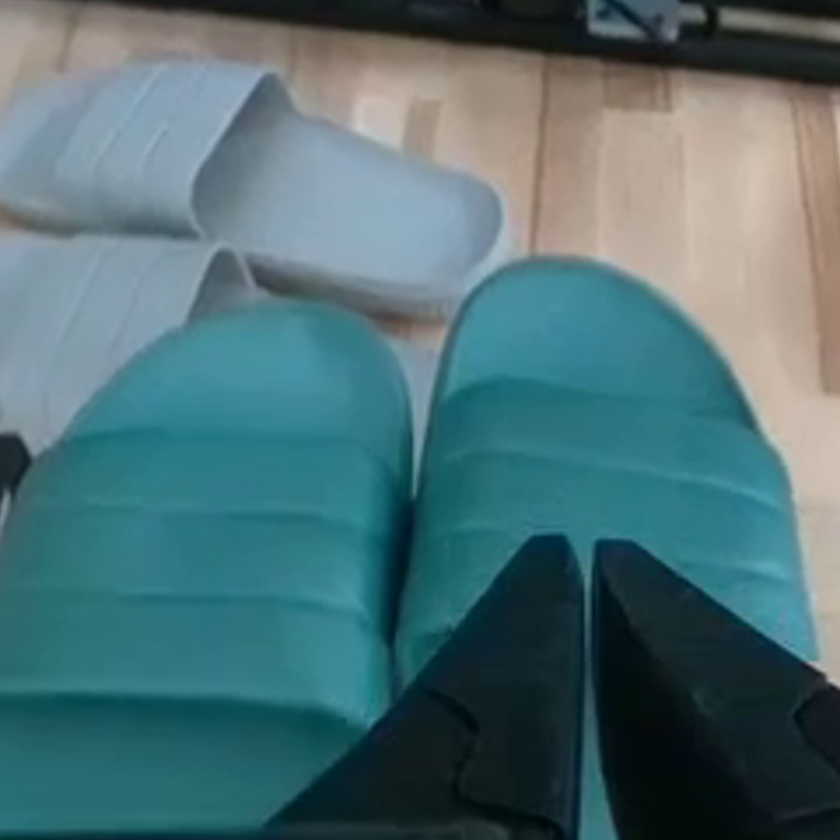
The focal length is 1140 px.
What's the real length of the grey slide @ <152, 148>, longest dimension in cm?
Around 25.7 centimetres, longest side.
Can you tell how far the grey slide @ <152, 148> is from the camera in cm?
Roughly 50.2 centimetres.
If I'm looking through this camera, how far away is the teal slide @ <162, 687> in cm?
The teal slide @ <162, 687> sits about 24.6 centimetres away.
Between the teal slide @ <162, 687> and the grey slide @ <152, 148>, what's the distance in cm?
Looks like 31.8 centimetres.
